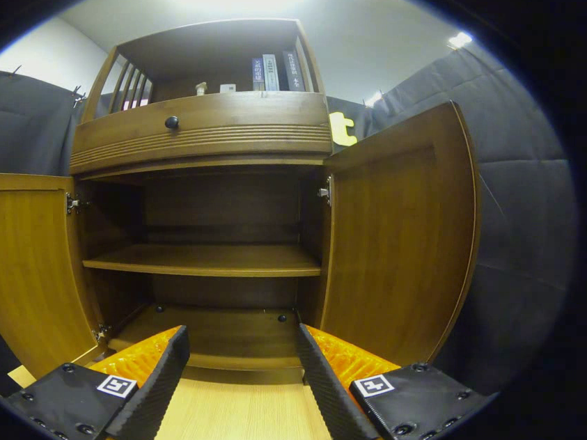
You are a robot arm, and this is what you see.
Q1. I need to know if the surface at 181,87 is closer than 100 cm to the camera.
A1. Yes.

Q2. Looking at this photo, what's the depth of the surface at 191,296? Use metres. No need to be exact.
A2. About 0.70 m.

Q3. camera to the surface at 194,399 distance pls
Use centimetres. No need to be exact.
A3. I'd estimate 33 cm.

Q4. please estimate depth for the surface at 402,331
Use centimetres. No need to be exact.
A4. About 18 cm.

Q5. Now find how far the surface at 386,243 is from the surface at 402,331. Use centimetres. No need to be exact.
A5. It's about 11 cm.

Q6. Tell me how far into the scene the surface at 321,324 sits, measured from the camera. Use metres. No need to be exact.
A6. 0.40 m or so.

